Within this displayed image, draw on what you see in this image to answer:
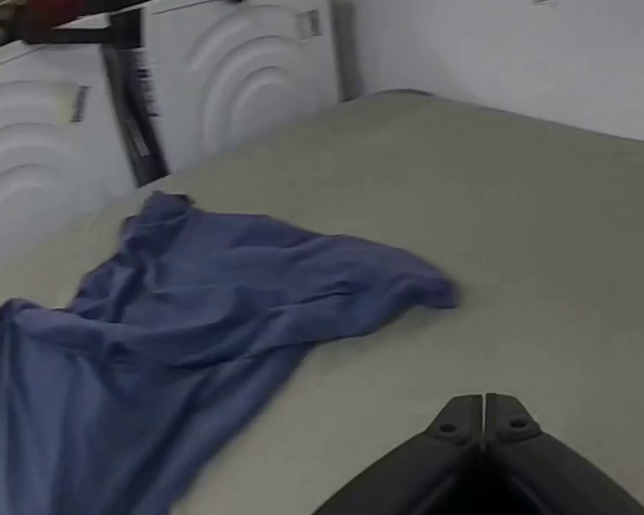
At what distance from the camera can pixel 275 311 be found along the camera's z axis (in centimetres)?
48.1

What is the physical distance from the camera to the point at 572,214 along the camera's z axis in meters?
0.552

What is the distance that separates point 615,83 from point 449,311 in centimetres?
73.1

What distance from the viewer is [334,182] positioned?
752 millimetres

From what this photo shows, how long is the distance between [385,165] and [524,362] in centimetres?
48.3

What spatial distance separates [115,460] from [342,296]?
0.281m

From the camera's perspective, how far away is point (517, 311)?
430 mm

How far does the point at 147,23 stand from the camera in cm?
89.1

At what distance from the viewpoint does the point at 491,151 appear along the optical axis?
0.776m

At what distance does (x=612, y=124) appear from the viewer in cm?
84.1

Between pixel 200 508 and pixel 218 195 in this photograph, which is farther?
pixel 218 195

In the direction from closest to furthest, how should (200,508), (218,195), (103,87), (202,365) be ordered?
(200,508) → (202,365) → (218,195) → (103,87)

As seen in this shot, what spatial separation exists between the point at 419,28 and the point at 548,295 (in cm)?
97.5

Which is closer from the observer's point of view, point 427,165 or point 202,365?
point 202,365

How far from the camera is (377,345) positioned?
1.437ft

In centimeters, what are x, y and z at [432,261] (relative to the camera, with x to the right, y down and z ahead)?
(12.7, 0.6, 52.7)

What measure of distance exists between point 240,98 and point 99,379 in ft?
2.718

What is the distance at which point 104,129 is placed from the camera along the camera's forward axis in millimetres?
925

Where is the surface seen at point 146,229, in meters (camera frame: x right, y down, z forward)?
(-0.265, -0.035, 0.677)

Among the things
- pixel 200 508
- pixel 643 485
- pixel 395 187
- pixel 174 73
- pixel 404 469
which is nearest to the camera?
pixel 404 469

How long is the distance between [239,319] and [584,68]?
87.8 cm

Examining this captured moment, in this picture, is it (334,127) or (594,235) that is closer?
(594,235)

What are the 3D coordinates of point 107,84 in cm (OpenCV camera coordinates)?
(-47.8, -33.6, 89.8)
